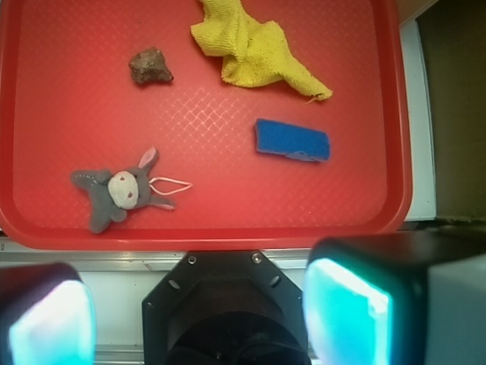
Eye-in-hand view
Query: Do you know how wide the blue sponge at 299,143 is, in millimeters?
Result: 29 mm
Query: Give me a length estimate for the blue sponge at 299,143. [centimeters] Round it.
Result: 7 cm
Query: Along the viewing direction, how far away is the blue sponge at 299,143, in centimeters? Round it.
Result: 27 cm
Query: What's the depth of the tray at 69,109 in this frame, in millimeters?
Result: 291 mm
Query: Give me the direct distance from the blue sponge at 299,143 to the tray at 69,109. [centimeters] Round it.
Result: 23 cm
